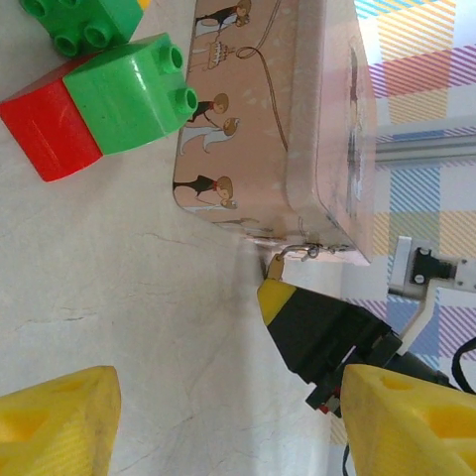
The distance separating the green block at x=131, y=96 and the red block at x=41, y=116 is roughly 3.2 cm.
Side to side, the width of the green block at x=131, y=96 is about 4.1 cm.
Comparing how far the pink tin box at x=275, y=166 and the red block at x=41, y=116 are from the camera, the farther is the pink tin box.
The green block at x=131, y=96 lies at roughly 13.9 cm from the camera.
